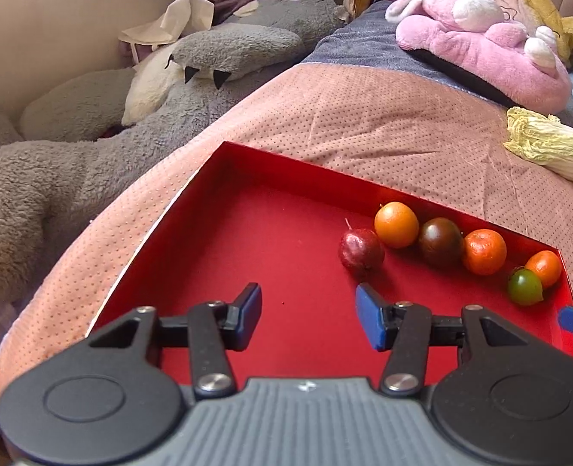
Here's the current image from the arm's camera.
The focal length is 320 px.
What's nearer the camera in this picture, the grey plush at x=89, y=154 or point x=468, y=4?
Point x=468, y=4 is in front.

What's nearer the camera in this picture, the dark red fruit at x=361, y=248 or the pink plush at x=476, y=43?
The dark red fruit is in front.

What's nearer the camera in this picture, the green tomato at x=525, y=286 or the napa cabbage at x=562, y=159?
The green tomato is in front.

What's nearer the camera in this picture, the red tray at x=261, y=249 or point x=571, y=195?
The red tray at x=261, y=249 is in front.

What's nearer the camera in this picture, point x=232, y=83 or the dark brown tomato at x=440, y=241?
The dark brown tomato at x=440, y=241 is in front.

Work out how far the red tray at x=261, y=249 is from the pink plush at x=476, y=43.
Best guess: 51.1 centimeters.

